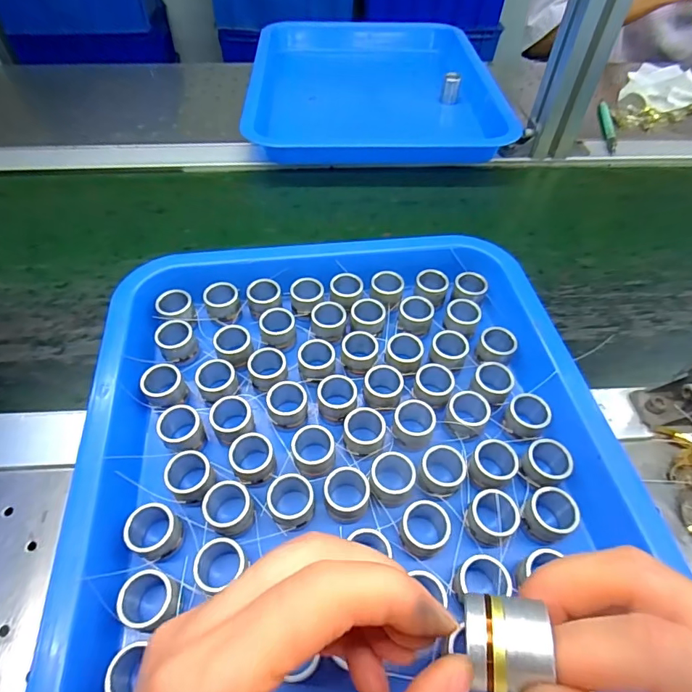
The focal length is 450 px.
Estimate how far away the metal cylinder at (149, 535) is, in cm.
23.9
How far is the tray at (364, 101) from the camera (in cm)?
57.9
